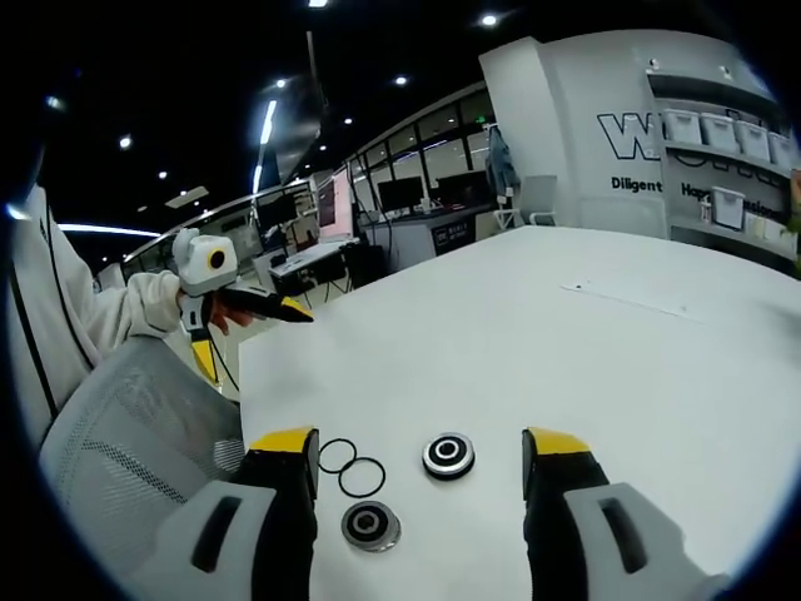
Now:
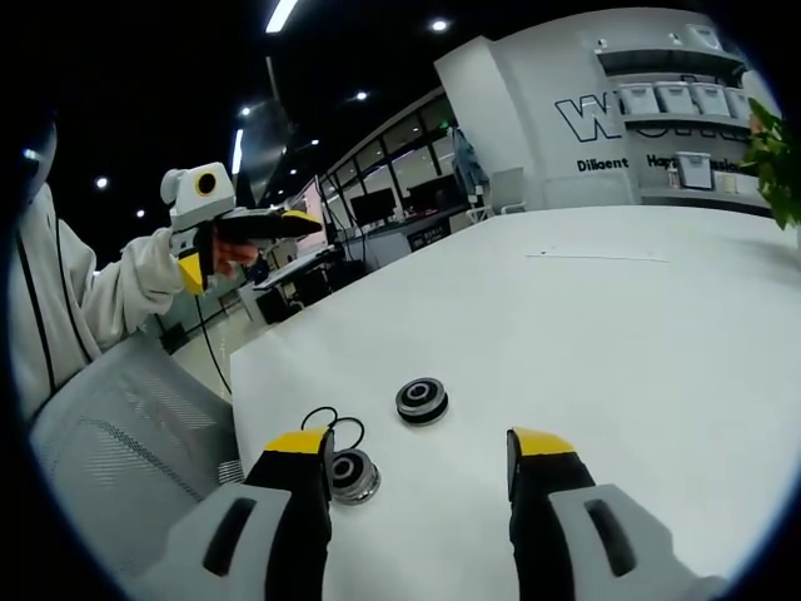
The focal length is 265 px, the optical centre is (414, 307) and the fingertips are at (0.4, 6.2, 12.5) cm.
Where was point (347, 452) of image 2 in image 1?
[369, 503]
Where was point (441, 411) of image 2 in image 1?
[467, 470]
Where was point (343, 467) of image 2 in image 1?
[367, 521]
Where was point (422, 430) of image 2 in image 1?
[448, 487]
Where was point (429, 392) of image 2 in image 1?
[459, 452]
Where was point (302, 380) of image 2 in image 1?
[314, 388]
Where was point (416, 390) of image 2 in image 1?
[445, 447]
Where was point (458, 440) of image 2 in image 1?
[481, 495]
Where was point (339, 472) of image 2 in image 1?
[363, 526]
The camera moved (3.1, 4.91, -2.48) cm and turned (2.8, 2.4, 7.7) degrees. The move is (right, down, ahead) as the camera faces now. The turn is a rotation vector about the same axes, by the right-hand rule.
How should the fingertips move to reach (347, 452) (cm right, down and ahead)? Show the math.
In image 1: (369, 503)
Lens distortion: too large to triangulate
Depth by eye ≈ 16.8 cm
Right of the camera ≈ -4.9 cm
Down from the camera ≈ 10.6 cm
Offset = (right, down, depth) − fingertips = (-4.9, 10.6, 16.8) − (0.4, 6.2, 12.5) = (-5.3, 4.4, 4.3) cm
Between the fingers? no
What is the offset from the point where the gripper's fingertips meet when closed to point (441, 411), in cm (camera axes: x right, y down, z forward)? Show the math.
In image 1: (467, 470)
Lens distortion: too large to triangulate
Depth by eye ≈ 19.9 cm
Right of the camera ≈ 2.1 cm
Down from the camera ≈ 8.3 cm
Offset = (right, down, depth) − fingertips = (2.1, 8.3, 19.9) − (0.4, 6.2, 12.5) = (1.7, 2.1, 7.4) cm
Between the fingers? no
